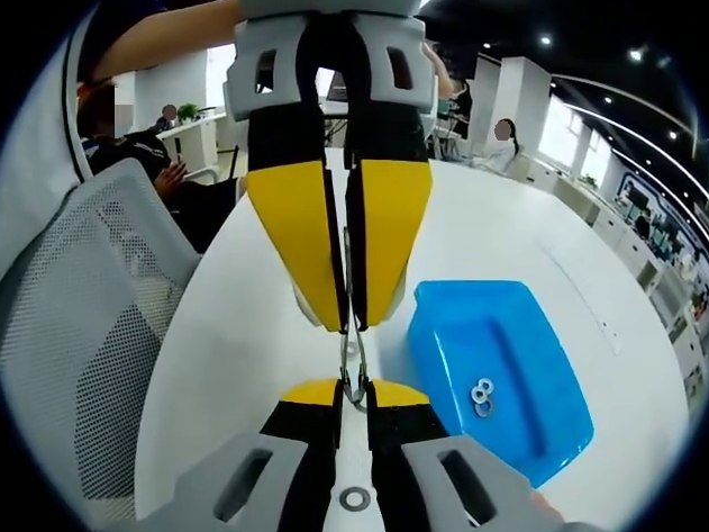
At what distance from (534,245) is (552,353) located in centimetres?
30.7

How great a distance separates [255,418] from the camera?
5.17 inches

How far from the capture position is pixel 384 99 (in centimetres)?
6.2

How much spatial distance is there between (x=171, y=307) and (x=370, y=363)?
0.760 feet

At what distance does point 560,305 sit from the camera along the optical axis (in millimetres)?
244

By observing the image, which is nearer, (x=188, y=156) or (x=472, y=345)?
(x=472, y=345)

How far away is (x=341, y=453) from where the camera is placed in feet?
0.396

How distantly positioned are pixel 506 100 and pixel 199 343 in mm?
4678

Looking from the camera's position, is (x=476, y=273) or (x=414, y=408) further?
(x=476, y=273)

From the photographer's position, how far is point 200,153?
96.35 inches

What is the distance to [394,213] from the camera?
61 millimetres

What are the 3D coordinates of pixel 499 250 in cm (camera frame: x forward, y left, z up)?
(32.8, -23.0, 2.7)

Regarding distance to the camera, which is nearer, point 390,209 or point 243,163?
point 390,209

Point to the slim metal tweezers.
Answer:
[351,364]

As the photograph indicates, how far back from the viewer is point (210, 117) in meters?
2.442

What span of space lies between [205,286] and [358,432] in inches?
8.06

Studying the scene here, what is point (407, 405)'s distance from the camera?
0.078 m

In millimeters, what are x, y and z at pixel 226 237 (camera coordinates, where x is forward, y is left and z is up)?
(285, 172, 39)
